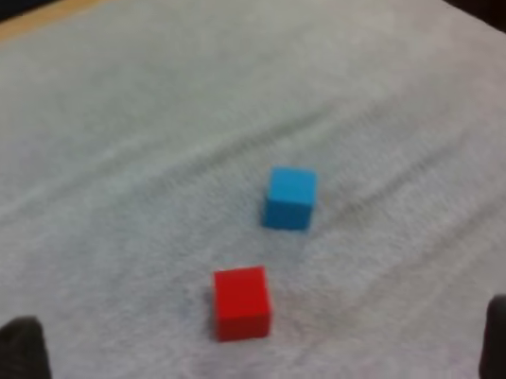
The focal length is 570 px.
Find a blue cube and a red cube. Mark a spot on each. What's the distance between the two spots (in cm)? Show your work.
Blue cube: at (291, 192), depth ≈ 46.1 cm
Red cube: at (243, 312), depth ≈ 39.1 cm
Offset in the image plane ≈ 8.8 cm
Depth offset = 46.1 - 39.1 = 7.0 cm
Total distance = √(offset in the image plane² + depth offset²) = √(8.8² + 7.0²) = 11.2 cm
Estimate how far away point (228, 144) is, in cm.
54.5
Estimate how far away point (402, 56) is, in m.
0.639
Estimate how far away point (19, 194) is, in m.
0.501
